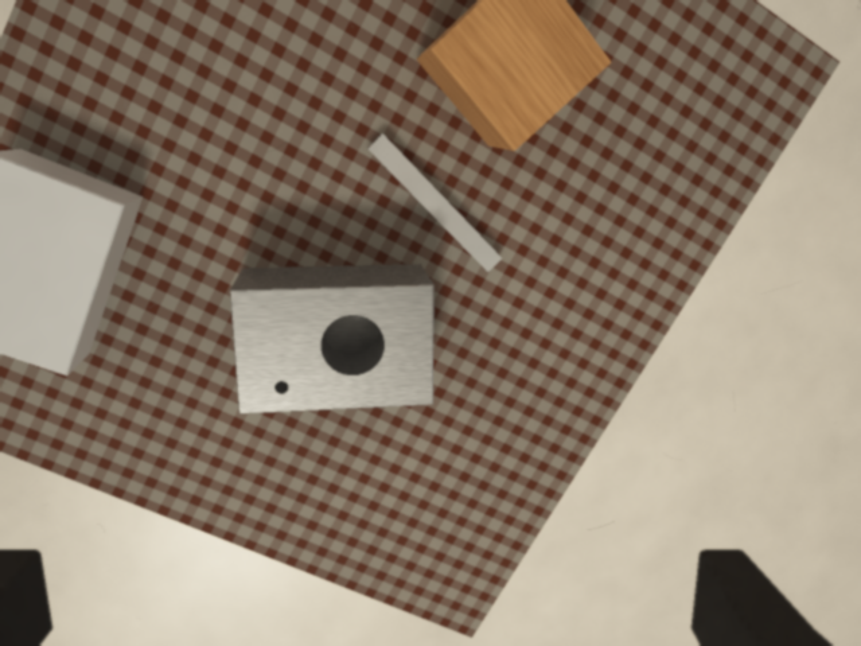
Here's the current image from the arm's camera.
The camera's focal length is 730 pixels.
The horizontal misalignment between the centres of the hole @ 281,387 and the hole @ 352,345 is 3.9 cm.
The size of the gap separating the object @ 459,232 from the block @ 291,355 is 2.2 cm.
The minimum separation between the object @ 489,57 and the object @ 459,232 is 3.5 cm.
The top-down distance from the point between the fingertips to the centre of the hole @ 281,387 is 5.8 cm.
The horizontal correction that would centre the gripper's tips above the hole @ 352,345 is 2.9 cm.
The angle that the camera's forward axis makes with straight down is 18 degrees.
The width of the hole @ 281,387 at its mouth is 0.7 cm.
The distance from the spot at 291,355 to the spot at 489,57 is 16.0 cm.
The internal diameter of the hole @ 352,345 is 3.0 cm.
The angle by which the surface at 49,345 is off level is 0 degrees.
